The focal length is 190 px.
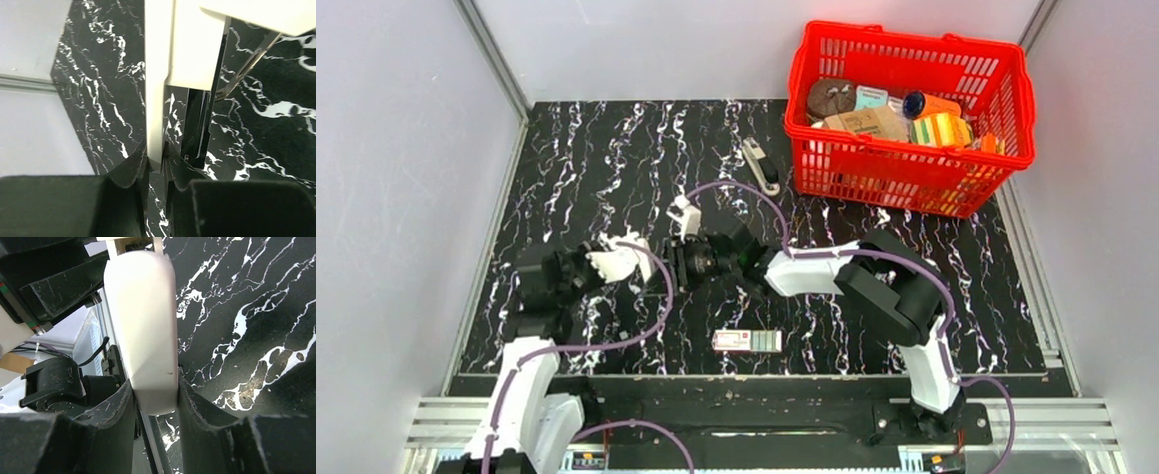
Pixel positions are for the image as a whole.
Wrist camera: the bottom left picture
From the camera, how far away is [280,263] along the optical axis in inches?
6.98

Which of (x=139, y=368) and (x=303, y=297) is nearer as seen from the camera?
(x=139, y=368)

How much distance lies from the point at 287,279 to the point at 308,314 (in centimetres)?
3.9

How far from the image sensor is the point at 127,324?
7.8 cm

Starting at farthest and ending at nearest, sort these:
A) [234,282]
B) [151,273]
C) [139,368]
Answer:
[234,282]
[139,368]
[151,273]

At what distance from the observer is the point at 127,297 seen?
70 mm

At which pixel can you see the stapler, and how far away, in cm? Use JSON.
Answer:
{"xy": [141, 336], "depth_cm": 8.3}

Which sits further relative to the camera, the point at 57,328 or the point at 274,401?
the point at 57,328

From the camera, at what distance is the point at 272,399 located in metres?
0.169

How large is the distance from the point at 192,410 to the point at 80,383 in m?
0.260

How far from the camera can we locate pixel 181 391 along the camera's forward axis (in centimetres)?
12.0

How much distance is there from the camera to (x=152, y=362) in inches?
3.76

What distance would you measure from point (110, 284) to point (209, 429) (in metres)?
0.060

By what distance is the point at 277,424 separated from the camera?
3.4 cm

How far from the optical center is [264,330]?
182 mm

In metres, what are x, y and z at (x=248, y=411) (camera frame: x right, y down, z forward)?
(0.085, 0.052, 0.185)

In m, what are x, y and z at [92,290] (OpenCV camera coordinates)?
(-0.055, -0.055, 0.157)

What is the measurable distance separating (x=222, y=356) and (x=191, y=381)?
0.052 metres
